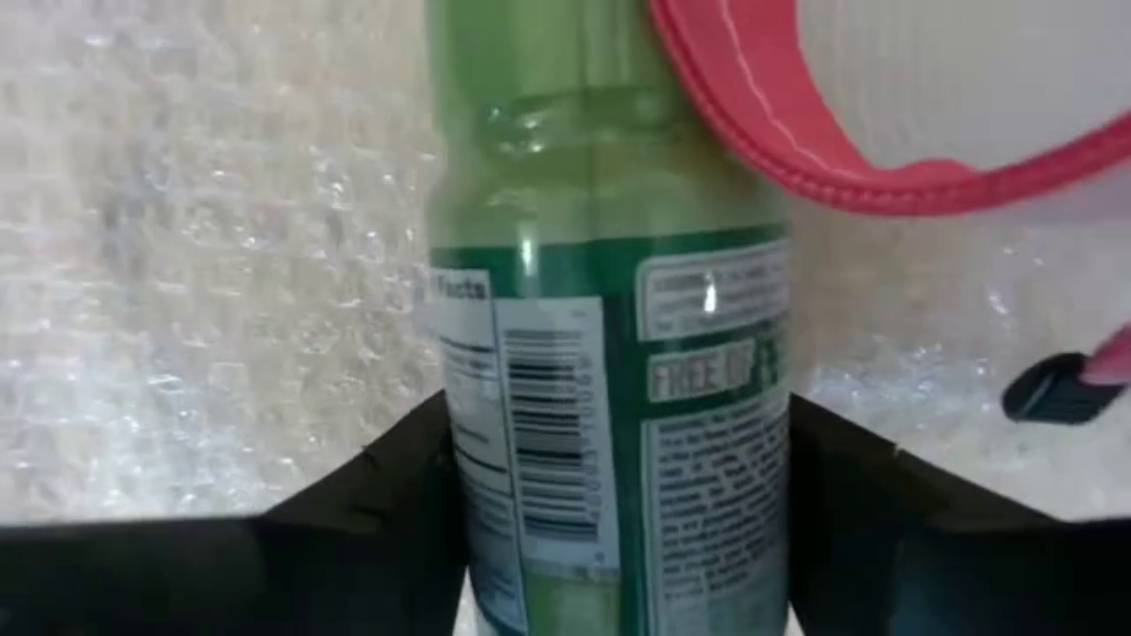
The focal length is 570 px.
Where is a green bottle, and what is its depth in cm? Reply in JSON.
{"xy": [608, 354], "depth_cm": 6.2}
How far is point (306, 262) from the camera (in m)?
0.11
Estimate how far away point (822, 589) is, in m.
0.07
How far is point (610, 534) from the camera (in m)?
0.07
